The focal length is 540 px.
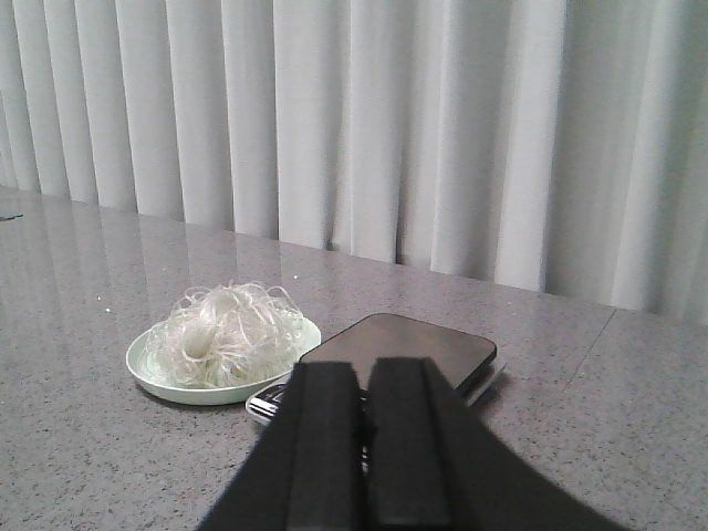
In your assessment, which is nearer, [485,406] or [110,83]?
[485,406]

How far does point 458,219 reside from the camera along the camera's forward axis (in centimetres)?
79.5

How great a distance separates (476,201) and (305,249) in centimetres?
30.5

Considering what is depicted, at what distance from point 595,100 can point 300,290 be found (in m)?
0.44

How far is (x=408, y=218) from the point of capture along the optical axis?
33.71 inches

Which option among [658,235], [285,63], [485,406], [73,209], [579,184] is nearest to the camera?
[485,406]

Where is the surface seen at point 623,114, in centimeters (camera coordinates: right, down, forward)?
(32.6, -16.5, 65.7)

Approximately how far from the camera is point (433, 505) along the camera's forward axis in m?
0.07

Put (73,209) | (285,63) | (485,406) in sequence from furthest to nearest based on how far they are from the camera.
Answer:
(73,209), (285,63), (485,406)

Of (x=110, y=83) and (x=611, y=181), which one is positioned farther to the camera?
(x=110, y=83)

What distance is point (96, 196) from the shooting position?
1278 mm

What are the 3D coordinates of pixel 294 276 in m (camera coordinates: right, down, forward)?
(-0.082, 0.034, 0.801)

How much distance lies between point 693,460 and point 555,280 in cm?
36.7

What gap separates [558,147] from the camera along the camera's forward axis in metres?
0.70

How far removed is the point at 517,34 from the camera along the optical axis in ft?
2.28

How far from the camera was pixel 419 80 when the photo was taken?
2.561ft

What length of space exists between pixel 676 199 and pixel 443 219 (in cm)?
29.0

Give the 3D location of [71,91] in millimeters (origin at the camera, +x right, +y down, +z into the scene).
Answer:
(-612, -354, 1205)

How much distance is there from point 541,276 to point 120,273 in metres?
0.61

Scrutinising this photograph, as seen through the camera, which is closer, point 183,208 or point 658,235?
point 658,235

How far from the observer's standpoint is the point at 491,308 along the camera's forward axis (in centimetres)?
68.1

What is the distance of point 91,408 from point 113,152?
0.86 m

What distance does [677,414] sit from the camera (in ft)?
1.50
